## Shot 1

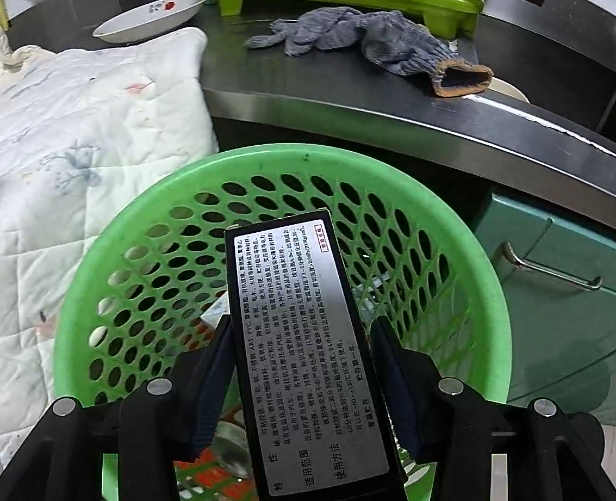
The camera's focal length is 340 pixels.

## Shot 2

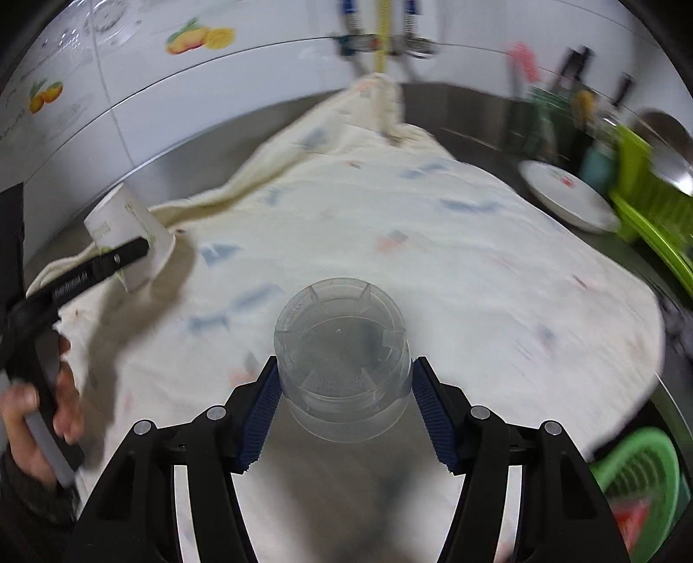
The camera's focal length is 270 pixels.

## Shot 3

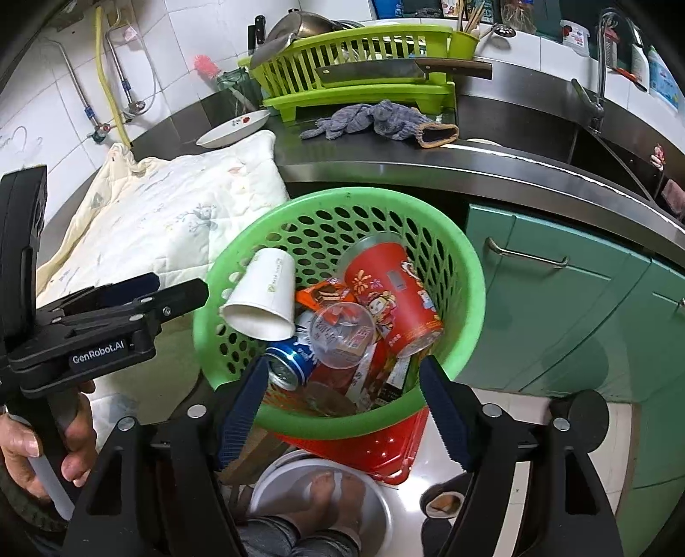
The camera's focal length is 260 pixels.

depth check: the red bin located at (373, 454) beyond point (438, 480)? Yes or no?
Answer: no
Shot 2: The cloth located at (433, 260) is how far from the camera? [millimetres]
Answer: 234 mm
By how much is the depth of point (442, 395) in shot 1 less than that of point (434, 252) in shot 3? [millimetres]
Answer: 192 mm
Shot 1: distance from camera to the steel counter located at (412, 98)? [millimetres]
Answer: 236 mm
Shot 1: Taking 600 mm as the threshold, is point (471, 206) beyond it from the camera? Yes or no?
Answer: no
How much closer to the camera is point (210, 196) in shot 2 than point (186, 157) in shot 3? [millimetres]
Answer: 172 mm
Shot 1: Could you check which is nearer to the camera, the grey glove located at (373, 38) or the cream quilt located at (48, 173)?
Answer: the cream quilt
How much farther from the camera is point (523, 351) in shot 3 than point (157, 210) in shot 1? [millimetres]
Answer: 252 mm
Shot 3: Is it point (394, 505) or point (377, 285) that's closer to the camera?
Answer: point (377, 285)
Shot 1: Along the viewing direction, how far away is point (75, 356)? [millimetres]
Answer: 157 mm
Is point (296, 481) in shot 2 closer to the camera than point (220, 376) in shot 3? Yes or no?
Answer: yes
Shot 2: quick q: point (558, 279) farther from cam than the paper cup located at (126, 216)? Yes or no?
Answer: yes
